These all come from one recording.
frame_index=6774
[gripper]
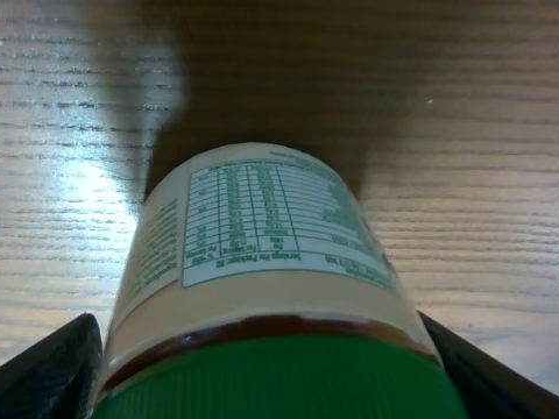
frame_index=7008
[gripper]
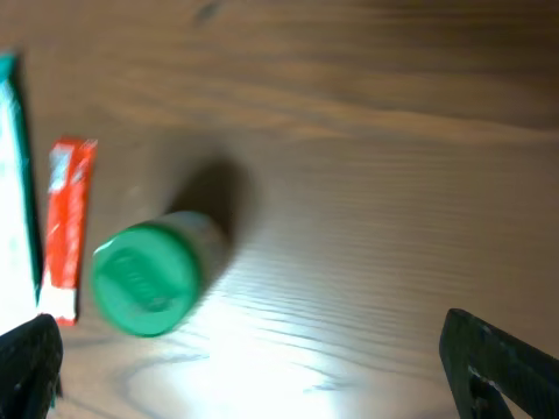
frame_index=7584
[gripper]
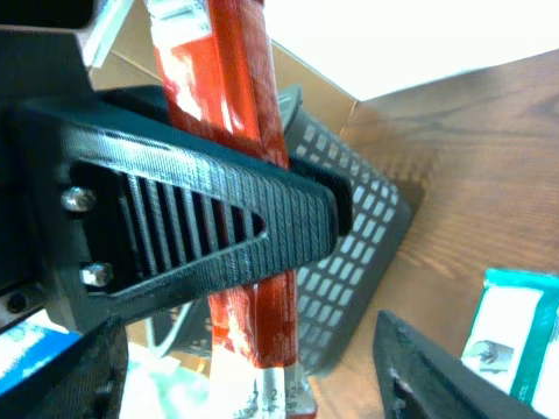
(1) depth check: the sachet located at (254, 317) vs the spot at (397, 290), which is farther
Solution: The spot at (397, 290)
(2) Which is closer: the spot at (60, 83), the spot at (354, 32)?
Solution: The spot at (60, 83)
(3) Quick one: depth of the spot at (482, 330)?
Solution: 17.1 inches
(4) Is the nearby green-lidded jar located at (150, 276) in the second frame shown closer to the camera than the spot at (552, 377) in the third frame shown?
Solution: Yes
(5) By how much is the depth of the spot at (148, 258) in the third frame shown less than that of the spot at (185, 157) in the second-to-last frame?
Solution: 7.5 inches
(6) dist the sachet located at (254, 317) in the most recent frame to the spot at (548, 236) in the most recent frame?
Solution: 17.9 inches
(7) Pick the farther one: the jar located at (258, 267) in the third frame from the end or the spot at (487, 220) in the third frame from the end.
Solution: The spot at (487, 220) in the third frame from the end
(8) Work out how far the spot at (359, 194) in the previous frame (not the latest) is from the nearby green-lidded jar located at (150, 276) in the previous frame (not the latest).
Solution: 6.0 inches
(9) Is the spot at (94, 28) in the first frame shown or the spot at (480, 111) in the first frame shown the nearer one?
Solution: The spot at (94, 28) in the first frame shown
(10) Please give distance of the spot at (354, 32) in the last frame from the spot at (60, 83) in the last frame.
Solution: 29.1 inches
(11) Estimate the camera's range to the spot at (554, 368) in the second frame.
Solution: 2.8 inches
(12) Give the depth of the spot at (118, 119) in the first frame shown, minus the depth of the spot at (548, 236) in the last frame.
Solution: -13.7 inches
